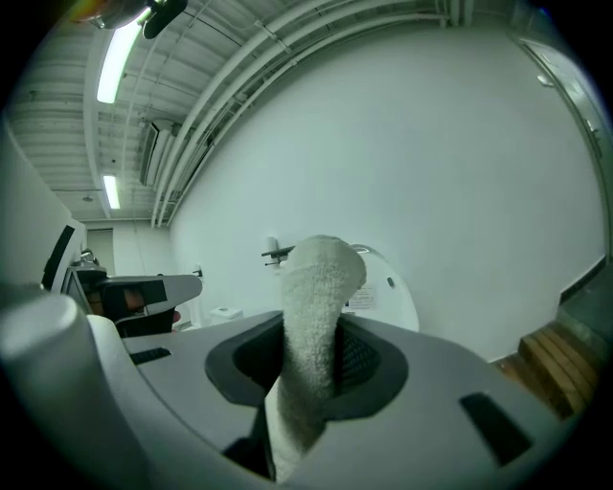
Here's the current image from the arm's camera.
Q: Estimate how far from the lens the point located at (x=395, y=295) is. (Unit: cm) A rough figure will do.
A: ~50 cm
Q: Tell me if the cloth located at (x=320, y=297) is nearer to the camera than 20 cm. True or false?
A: true
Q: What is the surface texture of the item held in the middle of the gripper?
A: fuzzy, like terry cloth
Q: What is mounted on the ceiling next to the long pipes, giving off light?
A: long fluorescent-style lights
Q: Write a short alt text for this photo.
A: A wide-angle view from a robot gripper holding a white fuzzy item in a room with pale walls and exposed ceiling pipes.
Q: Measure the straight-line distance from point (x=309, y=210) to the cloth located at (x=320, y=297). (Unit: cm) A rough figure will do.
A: ~83 cm
